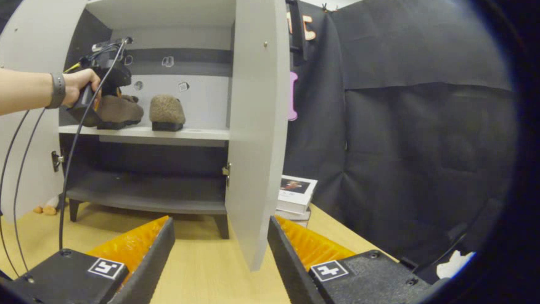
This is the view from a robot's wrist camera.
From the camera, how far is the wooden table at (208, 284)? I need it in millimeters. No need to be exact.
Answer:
About 298 millimeters.
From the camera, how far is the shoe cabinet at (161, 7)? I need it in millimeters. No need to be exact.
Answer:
About 376 millimeters.
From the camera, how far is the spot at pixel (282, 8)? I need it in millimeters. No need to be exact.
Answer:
About 174 millimeters.
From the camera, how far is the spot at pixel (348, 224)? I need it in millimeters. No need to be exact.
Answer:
About 1150 millimeters.
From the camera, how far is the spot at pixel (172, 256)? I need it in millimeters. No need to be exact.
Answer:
About 354 millimeters.
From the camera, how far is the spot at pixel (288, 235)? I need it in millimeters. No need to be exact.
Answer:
About 124 millimeters.
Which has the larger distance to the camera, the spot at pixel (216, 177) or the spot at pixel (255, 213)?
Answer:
The spot at pixel (216, 177).
